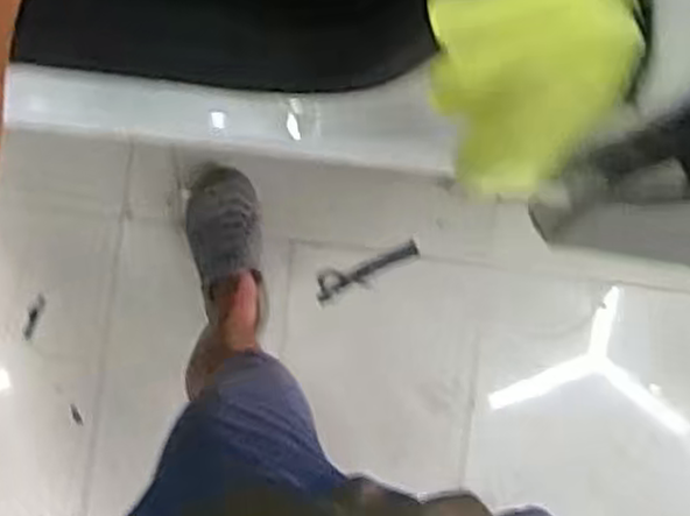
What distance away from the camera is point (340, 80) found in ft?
3.21

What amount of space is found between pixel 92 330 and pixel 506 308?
2.350 feet

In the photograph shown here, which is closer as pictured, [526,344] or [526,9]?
[526,9]

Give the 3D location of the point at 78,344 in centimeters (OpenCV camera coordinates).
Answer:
(-45.2, 14.7, 148.8)

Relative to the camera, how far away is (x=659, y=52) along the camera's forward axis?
55.4 cm

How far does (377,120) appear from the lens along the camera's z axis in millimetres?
1006

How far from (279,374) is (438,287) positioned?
1.865ft

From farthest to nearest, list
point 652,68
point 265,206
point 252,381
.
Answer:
point 265,206 > point 252,381 > point 652,68

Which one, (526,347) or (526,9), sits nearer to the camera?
(526,9)

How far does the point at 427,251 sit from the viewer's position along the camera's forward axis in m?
1.48

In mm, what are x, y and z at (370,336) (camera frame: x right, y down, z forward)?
(43, 134, 1495)

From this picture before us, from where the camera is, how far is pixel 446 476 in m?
1.49

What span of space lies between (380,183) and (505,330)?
348mm

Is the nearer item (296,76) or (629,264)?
(296,76)

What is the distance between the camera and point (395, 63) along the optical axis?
38.17 inches

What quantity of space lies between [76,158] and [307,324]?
47.0 centimetres

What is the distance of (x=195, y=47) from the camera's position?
0.93 meters

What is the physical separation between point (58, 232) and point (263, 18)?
699mm

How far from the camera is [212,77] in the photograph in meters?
0.96

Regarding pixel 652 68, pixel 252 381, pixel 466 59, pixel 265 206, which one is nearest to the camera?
pixel 652 68

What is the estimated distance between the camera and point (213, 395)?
83.4cm

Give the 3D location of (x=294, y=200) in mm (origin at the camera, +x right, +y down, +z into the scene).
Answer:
(-84, -95, 1451)

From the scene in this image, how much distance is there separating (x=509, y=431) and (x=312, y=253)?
1.593 ft
